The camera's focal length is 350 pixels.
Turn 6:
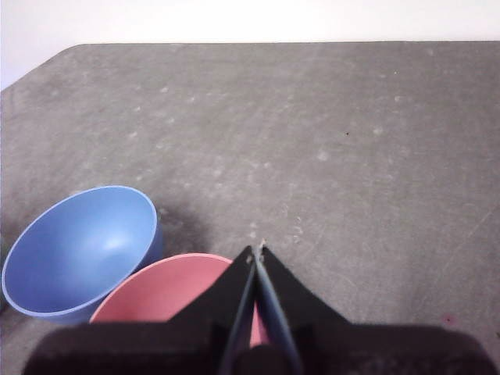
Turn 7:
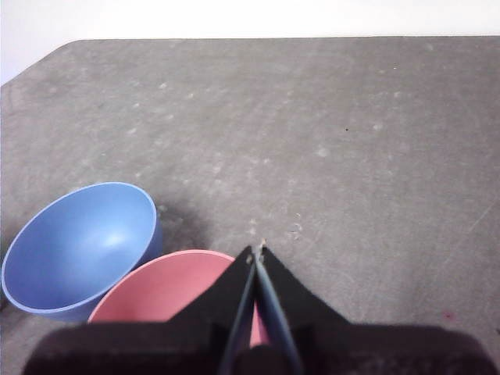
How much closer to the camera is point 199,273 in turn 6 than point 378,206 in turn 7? 0.079 m
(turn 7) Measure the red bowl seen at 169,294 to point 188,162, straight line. Around 0.227 m
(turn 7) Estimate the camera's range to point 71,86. Around 0.742 m
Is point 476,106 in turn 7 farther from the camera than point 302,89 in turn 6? No
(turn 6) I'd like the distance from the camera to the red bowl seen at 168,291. Around 0.319 m
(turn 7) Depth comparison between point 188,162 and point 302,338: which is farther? Point 188,162
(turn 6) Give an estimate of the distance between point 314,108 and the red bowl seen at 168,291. Around 0.364 m
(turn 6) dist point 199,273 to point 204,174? Around 0.199 m
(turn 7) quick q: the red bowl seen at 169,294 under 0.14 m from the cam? No
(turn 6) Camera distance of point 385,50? Around 0.646 m
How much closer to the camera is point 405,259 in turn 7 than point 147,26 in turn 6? 0.493 m
